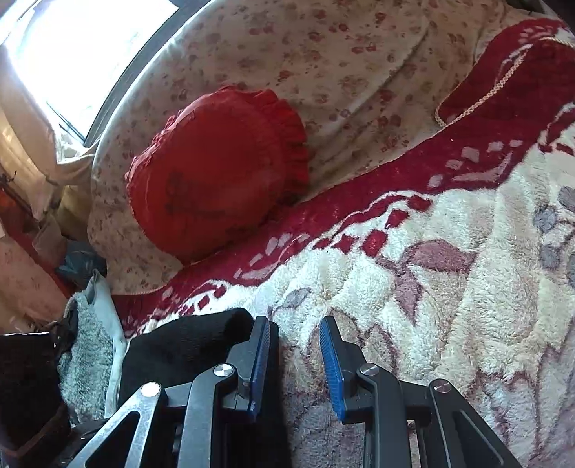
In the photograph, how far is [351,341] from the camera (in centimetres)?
15.0

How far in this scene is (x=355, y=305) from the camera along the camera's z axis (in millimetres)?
166

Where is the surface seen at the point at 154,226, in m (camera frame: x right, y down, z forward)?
(-0.282, -0.021, 0.461)

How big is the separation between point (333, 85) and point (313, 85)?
0.038 m

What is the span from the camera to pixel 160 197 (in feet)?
1.400

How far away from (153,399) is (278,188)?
15.00 inches

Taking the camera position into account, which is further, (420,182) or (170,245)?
(170,245)

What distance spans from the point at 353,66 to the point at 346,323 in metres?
0.441

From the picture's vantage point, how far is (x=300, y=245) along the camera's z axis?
10.12 inches

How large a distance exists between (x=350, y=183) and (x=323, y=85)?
23.7 cm

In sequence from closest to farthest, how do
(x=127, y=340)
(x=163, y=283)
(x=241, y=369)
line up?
1. (x=241, y=369)
2. (x=127, y=340)
3. (x=163, y=283)

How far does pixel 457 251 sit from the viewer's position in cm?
13.9

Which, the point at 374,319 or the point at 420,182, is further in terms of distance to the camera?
the point at 420,182

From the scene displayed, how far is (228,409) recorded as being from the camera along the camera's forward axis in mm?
60

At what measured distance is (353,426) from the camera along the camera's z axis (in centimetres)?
10.5

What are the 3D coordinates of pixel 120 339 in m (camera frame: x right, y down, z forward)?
(-0.431, 0.255, 0.467)

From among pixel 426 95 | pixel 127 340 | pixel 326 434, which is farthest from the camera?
pixel 127 340

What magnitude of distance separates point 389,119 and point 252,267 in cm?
33.9

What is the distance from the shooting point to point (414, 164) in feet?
0.777

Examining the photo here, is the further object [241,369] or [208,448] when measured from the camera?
[241,369]

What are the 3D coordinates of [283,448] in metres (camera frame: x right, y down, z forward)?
(-0.003, 0.138, 0.111)

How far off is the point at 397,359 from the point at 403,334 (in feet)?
0.054

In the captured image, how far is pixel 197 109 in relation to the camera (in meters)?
0.358
